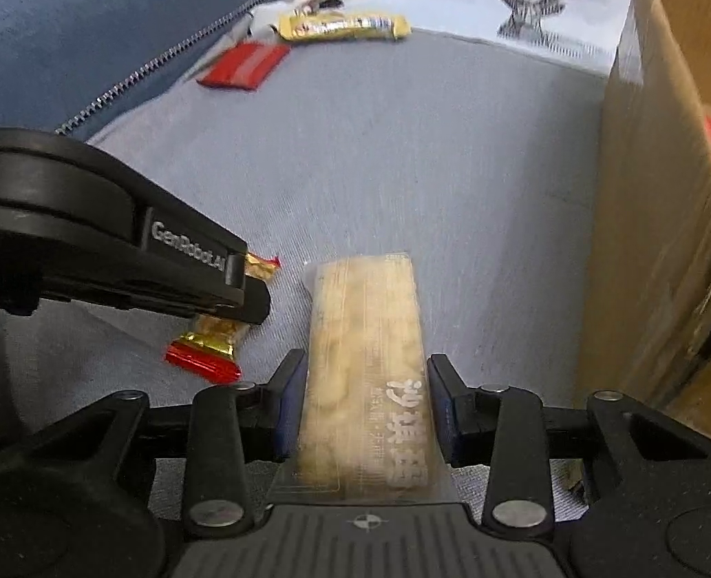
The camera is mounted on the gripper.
> distance from camera to the spot at pixel (x=374, y=209)?
27.9 cm.
> distance from camera to the spot at pixel (x=170, y=394)?
19.5 cm.
> distance from camera to the spot at pixel (x=400, y=486)?
11.4 cm.
> distance from camera to the spot at pixel (x=48, y=341)?
20.8 cm.
> distance from camera to the spot at pixel (x=181, y=3)?
34.9 cm.
> distance from camera to the spot at pixel (x=253, y=341)?
21.3 cm.
